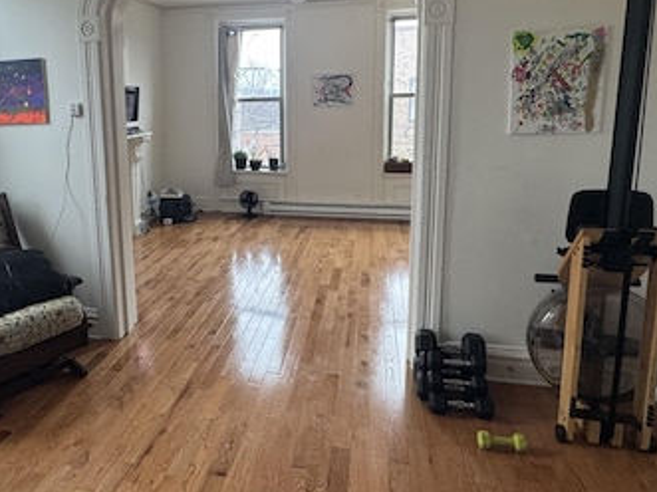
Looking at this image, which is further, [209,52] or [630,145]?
[209,52]

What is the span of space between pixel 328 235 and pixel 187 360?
3.27 meters

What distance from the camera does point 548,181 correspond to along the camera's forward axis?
117 inches

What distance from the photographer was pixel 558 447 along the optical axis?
2.72 meters

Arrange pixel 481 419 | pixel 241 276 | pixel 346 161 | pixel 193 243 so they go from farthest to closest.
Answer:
1. pixel 346 161
2. pixel 193 243
3. pixel 241 276
4. pixel 481 419

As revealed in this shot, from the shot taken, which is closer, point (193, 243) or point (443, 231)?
point (443, 231)

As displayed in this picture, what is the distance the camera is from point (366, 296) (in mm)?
4399

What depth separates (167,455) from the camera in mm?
2367

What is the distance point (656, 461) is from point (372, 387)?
3.86 ft

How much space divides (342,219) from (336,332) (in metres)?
3.43

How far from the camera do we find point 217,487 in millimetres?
2208

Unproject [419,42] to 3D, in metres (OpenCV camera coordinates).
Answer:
(0.45, -1.05, 2.87)

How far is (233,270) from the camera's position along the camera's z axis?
4.92m

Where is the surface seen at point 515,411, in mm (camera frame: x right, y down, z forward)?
(862, 787, 2989)

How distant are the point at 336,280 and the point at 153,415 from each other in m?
2.35

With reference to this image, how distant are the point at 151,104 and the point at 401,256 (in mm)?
3651

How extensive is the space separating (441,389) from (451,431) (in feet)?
0.69

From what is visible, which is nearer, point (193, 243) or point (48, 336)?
point (48, 336)

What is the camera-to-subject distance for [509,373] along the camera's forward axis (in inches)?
129

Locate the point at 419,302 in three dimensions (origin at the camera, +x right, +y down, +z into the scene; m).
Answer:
(0.46, 0.29, 3.17)

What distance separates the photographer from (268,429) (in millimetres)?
2618

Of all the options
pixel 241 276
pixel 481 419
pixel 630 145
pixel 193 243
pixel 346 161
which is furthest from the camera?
pixel 346 161

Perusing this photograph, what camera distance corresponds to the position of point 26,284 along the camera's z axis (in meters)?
2.69
